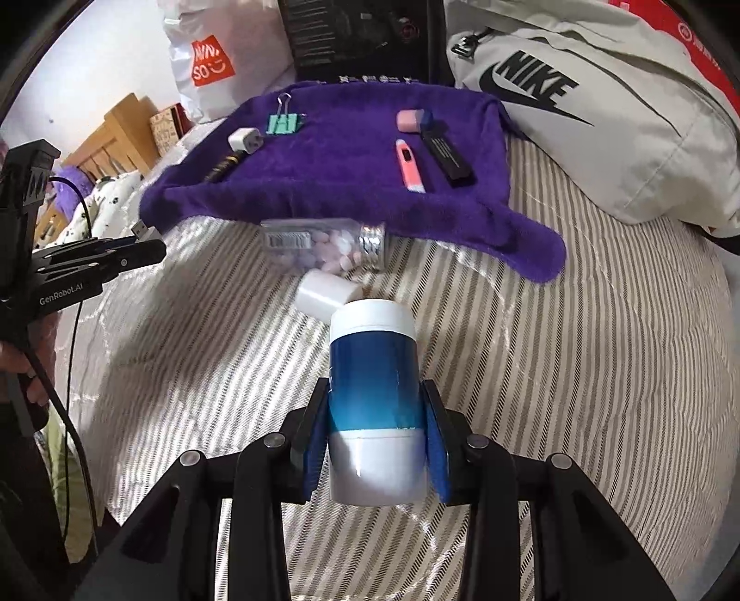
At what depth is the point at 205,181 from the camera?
0.24 metres

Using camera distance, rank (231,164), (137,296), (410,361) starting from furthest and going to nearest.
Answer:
(231,164), (137,296), (410,361)

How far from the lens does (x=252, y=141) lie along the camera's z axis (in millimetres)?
261

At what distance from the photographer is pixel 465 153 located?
22.4cm

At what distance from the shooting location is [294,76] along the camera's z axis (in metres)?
0.33

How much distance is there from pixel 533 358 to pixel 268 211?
0.21 metres

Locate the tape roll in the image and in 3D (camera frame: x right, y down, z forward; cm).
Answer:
(326,292), at (-2.7, -1.2, 15.3)

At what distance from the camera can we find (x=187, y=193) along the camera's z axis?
0.689 ft

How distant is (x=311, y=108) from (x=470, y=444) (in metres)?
0.39

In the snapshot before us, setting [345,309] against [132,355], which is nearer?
[345,309]

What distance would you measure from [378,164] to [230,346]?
0.19m

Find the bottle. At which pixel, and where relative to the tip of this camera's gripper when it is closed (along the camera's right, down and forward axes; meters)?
(375, 393), offset (-0.001, -0.010, -0.037)

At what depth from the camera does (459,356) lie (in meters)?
0.16

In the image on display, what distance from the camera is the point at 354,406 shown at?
9.2cm

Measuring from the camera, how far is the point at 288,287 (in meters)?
0.19

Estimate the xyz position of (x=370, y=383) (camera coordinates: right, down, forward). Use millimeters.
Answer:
(-2, 23, 94)

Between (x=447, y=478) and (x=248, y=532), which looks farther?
(x=447, y=478)

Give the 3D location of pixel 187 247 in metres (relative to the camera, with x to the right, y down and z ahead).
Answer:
(-0.182, -0.065, 0.225)

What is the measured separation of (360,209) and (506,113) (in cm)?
21.1
